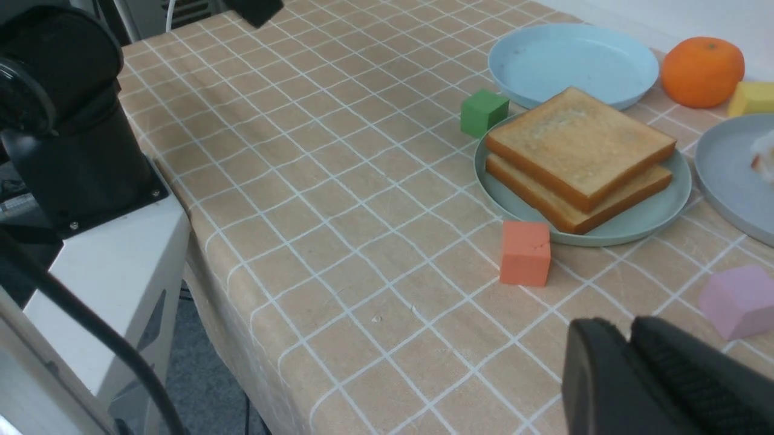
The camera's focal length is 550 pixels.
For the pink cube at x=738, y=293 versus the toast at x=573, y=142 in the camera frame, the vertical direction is down.
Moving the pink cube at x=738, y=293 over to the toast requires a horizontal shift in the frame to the left.
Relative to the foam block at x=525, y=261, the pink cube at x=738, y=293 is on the right in the image.
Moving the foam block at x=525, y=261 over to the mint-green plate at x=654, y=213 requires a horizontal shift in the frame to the right.
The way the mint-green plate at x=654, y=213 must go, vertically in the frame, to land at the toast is up.
